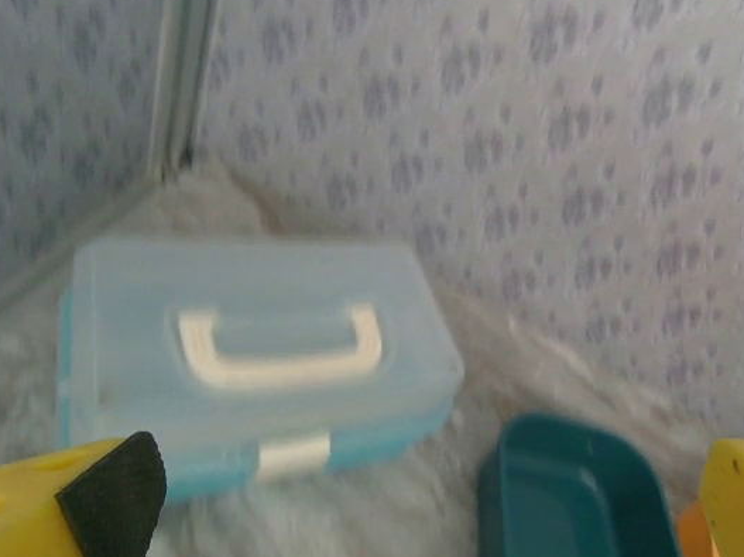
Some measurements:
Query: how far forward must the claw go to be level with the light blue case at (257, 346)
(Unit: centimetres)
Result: 22.8 centimetres
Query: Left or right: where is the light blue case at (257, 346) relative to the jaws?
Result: left
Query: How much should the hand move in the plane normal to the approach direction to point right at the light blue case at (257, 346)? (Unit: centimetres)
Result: 10.8 centimetres left, 13.1 centimetres down
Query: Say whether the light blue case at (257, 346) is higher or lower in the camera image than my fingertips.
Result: higher
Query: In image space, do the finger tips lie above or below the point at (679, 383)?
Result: below
